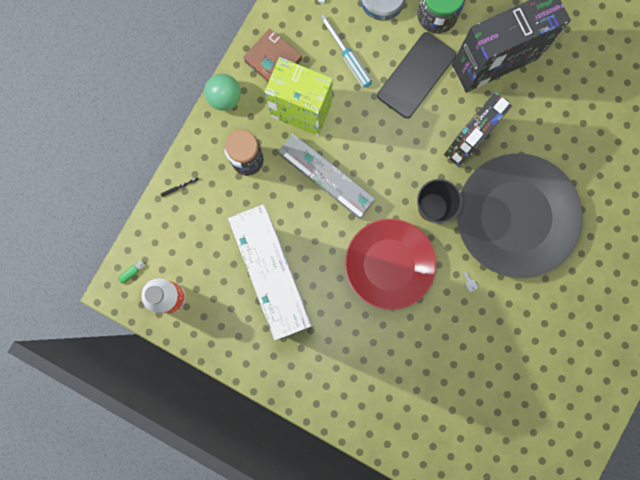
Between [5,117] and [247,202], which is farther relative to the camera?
[5,117]

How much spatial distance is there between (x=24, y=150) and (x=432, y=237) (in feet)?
4.28

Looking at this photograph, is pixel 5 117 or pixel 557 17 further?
pixel 5 117

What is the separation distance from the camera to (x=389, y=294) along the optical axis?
4.814ft

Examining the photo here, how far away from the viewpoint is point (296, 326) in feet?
3.81

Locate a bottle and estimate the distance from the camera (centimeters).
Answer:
(163, 296), 133.6 centimeters

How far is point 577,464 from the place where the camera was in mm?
1444

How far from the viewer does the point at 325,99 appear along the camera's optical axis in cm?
136.7

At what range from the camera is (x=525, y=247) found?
4.855 ft

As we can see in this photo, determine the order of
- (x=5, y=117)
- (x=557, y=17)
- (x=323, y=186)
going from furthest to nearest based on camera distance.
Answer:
(x=5, y=117)
(x=323, y=186)
(x=557, y=17)

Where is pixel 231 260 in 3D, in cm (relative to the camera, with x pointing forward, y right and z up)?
(148.1, -16.1, -3.7)

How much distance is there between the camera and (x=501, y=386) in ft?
4.79

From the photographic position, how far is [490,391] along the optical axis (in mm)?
1457

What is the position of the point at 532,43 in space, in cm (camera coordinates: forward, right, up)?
(135.9, 35.6, 32.9)

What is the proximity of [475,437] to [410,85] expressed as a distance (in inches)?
25.62

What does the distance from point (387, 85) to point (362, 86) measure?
0.05 m

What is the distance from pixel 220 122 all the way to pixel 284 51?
176 mm

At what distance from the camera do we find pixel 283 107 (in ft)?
4.58
